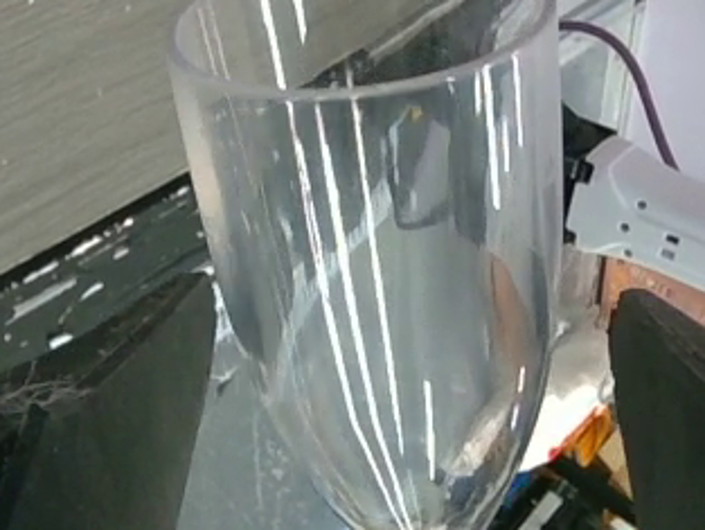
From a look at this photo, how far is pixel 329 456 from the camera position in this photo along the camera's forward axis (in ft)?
0.46

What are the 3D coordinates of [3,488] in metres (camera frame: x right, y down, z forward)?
(-0.027, 0.017, 0.073)

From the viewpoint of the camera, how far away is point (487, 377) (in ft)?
0.44

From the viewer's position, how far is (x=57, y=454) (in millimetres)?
84

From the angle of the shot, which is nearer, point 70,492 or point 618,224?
point 70,492

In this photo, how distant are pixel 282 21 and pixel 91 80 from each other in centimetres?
32.3

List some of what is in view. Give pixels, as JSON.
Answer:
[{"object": "clear wine glass", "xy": [379, 249]}]

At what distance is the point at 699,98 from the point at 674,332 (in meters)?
0.81

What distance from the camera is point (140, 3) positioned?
17.00 inches

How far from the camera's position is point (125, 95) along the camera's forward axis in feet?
1.49

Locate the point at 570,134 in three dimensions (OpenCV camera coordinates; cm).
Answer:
(13.7, -8.2, 53.9)

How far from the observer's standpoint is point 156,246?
1.702 ft

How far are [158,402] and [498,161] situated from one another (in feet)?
0.17

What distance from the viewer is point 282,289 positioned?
0.12 meters

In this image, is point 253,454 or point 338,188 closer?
point 338,188

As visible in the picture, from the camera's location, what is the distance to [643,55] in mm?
859

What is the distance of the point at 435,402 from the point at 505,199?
34 mm

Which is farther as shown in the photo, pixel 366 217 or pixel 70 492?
pixel 366 217
